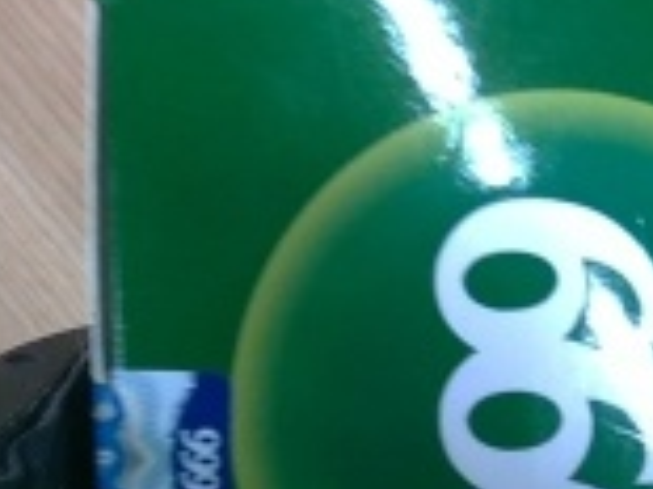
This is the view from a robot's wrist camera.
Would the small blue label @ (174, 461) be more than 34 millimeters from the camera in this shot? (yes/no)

Yes

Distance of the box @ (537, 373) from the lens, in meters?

Around 0.076 meters.

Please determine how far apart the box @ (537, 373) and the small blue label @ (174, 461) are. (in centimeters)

My estimate is 3.2 centimeters.

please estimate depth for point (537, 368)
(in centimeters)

Roughly 7.6 centimeters.

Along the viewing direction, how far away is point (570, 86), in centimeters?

It's about 7.8 centimeters away.

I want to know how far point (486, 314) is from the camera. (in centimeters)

That's 7.7 centimeters.

